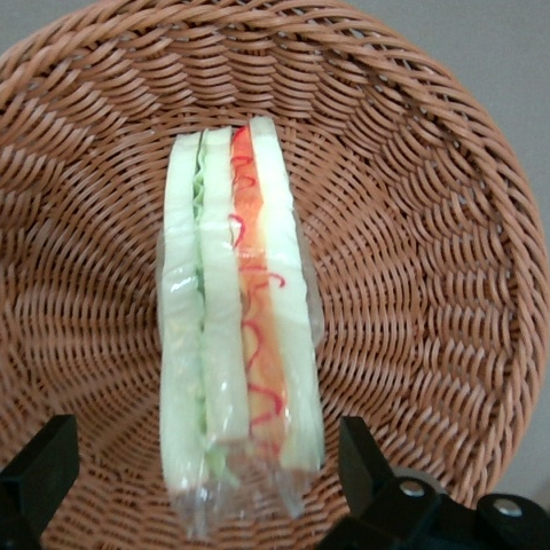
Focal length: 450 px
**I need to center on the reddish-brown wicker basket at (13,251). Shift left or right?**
left

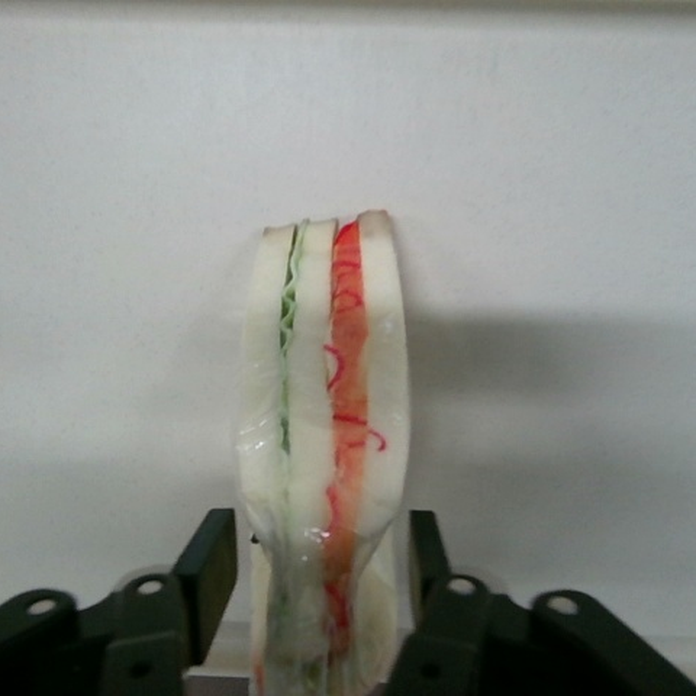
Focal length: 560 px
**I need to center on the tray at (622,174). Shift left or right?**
right

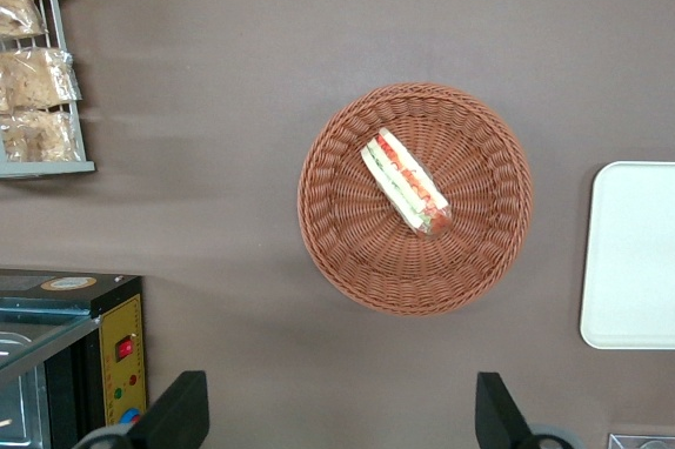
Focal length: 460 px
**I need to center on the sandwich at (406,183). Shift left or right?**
right

